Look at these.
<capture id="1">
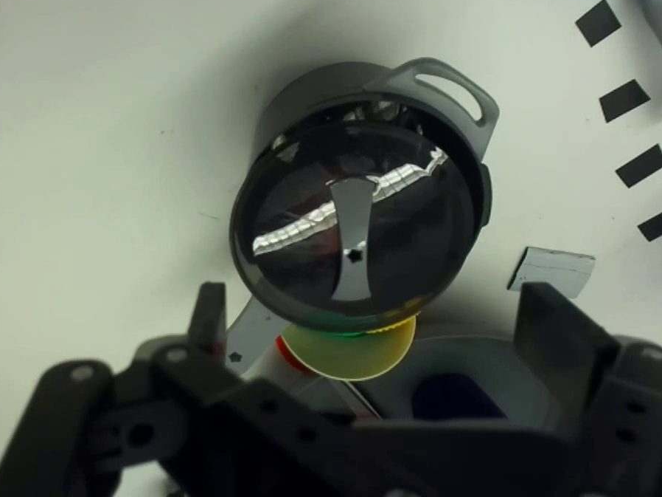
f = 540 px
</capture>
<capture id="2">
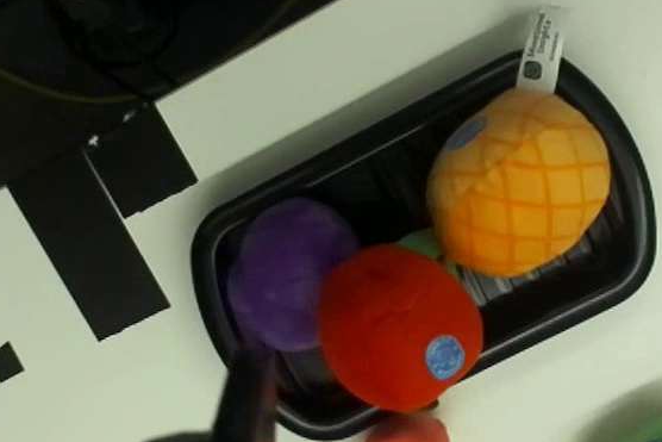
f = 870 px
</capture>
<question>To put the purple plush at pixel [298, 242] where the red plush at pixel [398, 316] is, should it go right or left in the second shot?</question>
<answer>Right.</answer>
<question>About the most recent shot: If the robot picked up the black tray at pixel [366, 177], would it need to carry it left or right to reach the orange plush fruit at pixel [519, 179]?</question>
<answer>Right.</answer>
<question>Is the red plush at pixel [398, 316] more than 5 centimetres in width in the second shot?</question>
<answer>Yes.</answer>
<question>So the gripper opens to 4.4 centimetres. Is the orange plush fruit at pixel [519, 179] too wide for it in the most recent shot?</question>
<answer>Yes.</answer>
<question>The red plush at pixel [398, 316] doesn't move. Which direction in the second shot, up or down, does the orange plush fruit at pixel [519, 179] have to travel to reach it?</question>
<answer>Down.</answer>
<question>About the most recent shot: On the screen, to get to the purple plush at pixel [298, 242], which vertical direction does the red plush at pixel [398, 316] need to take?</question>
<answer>Up.</answer>
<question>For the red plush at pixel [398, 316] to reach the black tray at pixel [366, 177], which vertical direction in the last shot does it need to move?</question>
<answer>Up.</answer>
